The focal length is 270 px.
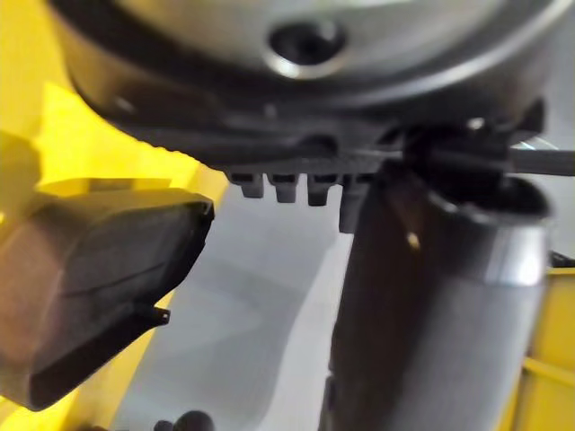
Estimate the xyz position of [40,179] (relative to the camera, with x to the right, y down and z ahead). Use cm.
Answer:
(-13.8, -2.8, 14.1)

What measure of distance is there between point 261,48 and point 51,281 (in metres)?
0.159

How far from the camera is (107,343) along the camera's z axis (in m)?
0.200

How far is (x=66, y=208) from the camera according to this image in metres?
0.149

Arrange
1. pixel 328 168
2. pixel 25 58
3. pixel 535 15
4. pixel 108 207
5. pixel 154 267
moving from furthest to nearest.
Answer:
pixel 154 267 → pixel 108 207 → pixel 25 58 → pixel 328 168 → pixel 535 15

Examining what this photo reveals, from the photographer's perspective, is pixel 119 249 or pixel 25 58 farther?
pixel 119 249

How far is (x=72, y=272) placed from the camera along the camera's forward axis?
146mm

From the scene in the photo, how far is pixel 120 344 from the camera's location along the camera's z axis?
0.205 m

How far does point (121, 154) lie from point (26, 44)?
9.6 cm

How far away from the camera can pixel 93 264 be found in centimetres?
16.6

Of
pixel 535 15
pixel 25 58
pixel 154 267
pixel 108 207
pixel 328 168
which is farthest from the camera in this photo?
pixel 154 267

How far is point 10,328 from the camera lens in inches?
5.13

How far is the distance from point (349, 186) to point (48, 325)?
16.7 centimetres

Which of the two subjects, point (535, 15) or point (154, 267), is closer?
point (535, 15)

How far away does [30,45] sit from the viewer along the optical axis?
0.109 m

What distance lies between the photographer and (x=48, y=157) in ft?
0.463

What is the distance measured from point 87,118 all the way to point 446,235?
7.74 inches

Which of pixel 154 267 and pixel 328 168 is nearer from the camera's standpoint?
pixel 328 168

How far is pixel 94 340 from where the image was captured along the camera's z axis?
19.3 cm

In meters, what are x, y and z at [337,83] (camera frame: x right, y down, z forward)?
(0.006, -0.025, 0.046)

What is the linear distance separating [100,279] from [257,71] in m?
0.197

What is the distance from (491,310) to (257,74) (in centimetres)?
5.6

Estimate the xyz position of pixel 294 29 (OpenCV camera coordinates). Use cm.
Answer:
(-0.1, -3.2, 4.2)
